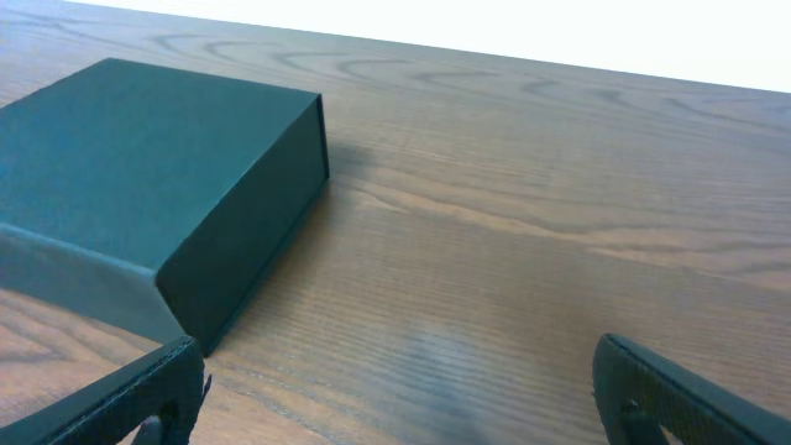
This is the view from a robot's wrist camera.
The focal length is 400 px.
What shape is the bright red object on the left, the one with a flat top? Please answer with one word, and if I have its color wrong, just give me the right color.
Green

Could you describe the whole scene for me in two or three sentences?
A dark green, box-shaped object with a flat top sits on the left side of a brown wood-grain surface. Two dark gripper fingers poke in from the bottom corners, and the background beyond the surface is plain white. The rest of the surface is empty.

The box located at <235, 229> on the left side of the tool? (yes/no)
yes

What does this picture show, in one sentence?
It shows a dark green block-like object resting on a wood-grain surface, with the tips of a gripper visible at the bottom corners.

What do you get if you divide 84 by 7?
Dividing 84 by 7 gives 12.

